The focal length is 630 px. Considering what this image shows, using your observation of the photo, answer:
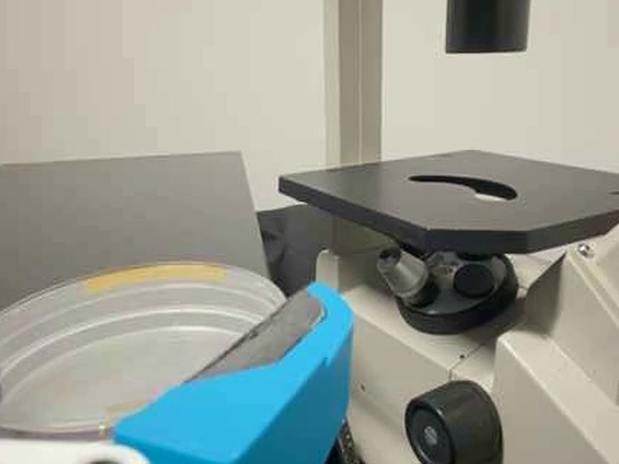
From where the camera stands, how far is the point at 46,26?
1030mm

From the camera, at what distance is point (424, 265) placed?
0.369m

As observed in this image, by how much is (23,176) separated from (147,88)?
1.632 feet

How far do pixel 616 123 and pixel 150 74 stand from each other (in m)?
0.741

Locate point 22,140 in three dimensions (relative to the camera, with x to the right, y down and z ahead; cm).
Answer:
(-48.2, -15.4, 108.7)

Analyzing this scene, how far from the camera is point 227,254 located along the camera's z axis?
344mm

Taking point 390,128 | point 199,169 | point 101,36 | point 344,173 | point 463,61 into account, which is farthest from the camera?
point 101,36

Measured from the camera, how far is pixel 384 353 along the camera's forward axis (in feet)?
1.310

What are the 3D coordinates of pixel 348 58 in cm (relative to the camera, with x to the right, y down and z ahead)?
(2.9, -12.9, 46.6)

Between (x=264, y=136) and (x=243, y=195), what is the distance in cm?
60.8

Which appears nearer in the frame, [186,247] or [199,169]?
[186,247]

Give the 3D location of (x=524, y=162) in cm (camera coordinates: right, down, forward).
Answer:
(15.5, -5.0, 44.9)

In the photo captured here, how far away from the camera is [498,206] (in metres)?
0.326

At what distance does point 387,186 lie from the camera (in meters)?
0.383

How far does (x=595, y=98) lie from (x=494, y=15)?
30.7 cm

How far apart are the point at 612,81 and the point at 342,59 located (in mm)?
274

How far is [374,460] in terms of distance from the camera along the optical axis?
0.399 m

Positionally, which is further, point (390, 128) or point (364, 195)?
point (390, 128)

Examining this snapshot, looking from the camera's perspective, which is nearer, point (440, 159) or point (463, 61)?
point (440, 159)

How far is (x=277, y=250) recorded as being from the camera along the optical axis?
0.814 metres

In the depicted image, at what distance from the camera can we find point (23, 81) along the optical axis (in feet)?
3.465

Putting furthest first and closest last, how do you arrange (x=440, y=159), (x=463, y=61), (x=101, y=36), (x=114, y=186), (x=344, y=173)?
(x=101, y=36) → (x=463, y=61) → (x=114, y=186) → (x=440, y=159) → (x=344, y=173)
